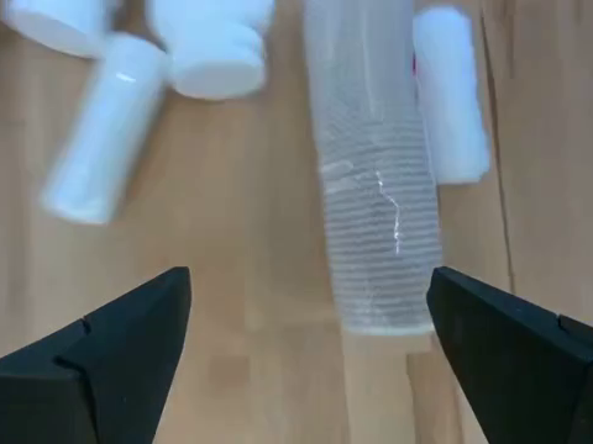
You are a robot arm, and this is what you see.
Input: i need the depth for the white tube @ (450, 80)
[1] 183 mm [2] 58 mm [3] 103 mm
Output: [1]
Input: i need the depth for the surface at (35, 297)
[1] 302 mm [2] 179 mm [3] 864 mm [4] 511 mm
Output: [2]
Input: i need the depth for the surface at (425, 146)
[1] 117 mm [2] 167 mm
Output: [2]
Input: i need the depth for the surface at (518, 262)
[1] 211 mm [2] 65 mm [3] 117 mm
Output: [1]
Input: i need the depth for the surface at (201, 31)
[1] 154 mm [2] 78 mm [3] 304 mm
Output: [1]
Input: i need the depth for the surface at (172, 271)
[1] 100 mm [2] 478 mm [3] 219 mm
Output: [1]
